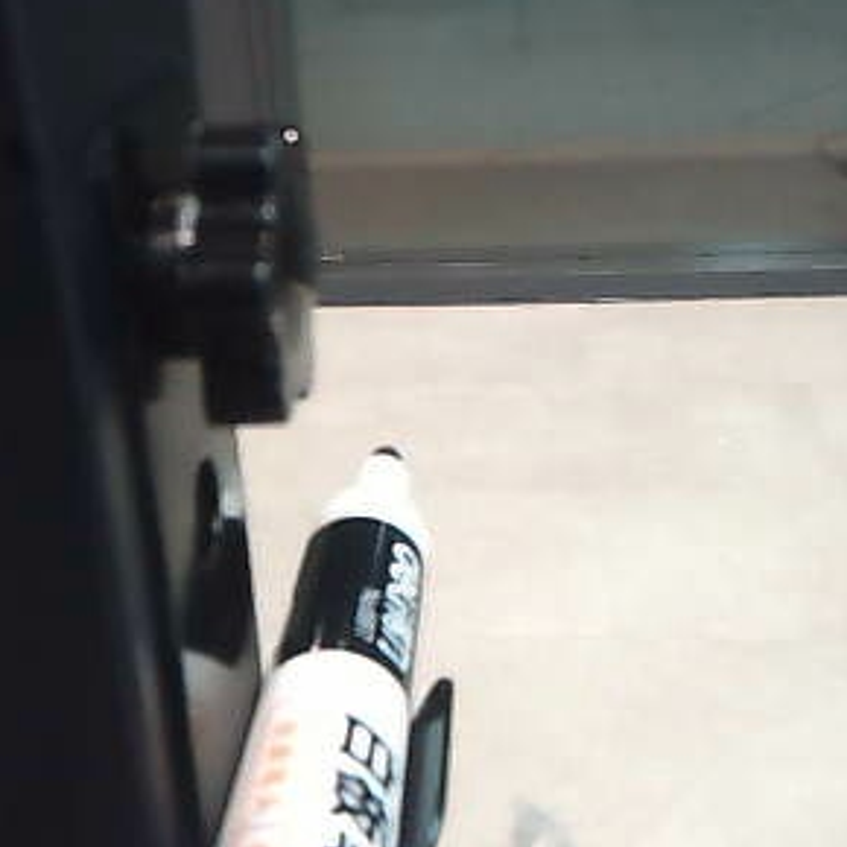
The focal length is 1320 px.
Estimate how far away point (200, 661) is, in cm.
10.7
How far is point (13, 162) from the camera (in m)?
0.077
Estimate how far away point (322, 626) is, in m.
0.133
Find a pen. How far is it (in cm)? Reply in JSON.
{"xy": [316, 825], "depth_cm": 10.6}
